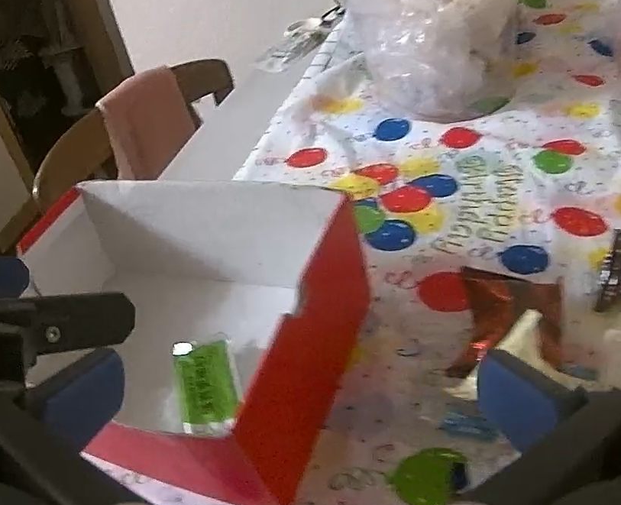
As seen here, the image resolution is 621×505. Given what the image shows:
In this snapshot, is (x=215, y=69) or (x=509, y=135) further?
(x=215, y=69)

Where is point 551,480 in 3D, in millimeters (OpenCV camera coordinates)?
(31, 29, 64)

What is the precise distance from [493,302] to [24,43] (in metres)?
3.44

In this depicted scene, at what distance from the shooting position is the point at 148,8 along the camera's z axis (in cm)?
123.7

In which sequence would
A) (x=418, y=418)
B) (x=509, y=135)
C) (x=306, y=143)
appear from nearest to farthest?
(x=418, y=418) → (x=509, y=135) → (x=306, y=143)

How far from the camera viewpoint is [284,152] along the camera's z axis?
0.69m

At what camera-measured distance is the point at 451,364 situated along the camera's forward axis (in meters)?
0.38

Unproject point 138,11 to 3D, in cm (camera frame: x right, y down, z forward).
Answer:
(-41.8, -58.3, 125.1)

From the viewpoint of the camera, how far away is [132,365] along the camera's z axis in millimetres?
470

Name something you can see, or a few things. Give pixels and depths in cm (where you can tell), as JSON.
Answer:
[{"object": "brown foil packet", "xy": [506, 314]}, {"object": "green snack packet", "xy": [205, 383], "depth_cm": 41.1}]

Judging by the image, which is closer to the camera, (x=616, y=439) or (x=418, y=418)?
(x=616, y=439)

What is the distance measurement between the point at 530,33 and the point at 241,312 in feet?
2.08

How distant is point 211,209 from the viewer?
1.559ft

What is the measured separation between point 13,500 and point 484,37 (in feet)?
2.13

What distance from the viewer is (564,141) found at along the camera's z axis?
580mm

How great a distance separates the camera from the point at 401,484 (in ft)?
1.11

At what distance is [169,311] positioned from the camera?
1.684 ft

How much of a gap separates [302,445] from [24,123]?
3.33 meters
